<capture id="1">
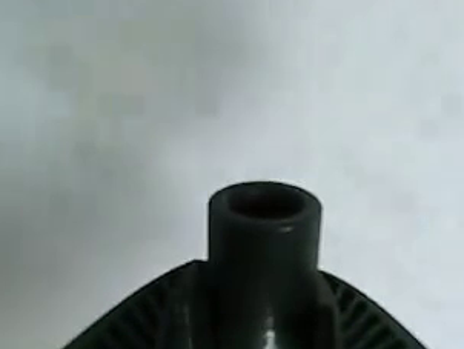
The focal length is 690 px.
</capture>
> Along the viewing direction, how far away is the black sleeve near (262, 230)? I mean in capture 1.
112 mm
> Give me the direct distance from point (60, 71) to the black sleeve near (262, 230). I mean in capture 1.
61 mm
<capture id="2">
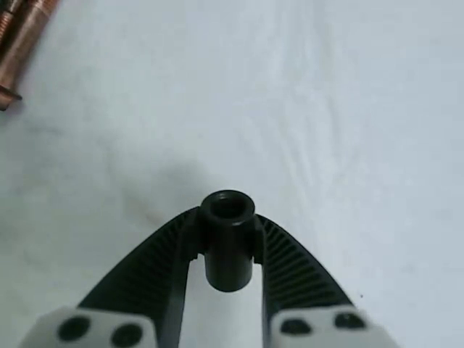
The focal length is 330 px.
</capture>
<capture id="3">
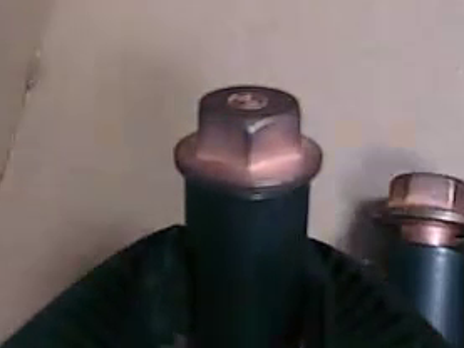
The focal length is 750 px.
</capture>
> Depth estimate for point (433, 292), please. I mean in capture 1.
166 mm
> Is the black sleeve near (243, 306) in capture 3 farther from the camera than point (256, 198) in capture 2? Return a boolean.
false
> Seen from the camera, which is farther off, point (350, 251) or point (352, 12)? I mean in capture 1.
point (350, 251)
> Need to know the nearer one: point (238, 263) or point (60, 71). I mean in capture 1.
point (238, 263)
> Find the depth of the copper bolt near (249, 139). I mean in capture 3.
110 mm
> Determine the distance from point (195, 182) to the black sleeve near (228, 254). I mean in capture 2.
43 mm
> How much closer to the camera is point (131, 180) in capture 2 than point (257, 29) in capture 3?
27 mm
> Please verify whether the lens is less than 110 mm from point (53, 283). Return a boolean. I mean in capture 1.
false
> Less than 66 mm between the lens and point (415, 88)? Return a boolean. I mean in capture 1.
false
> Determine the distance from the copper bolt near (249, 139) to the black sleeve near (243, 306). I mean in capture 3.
28 mm
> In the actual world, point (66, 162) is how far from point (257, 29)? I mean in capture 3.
53 mm
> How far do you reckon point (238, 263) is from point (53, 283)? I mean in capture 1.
75 mm
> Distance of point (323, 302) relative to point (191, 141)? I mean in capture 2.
92 mm
